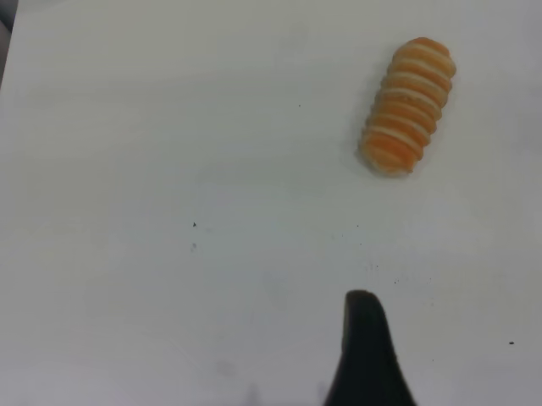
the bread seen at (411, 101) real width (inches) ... 2.4
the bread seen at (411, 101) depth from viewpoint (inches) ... 19.1
